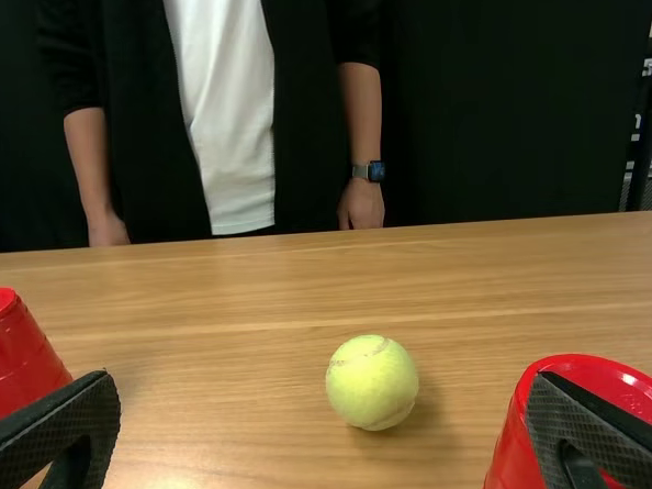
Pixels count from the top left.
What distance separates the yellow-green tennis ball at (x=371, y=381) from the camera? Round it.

roughly 28 cm

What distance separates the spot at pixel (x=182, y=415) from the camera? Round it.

roughly 33 cm

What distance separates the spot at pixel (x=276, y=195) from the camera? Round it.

roughly 70 cm

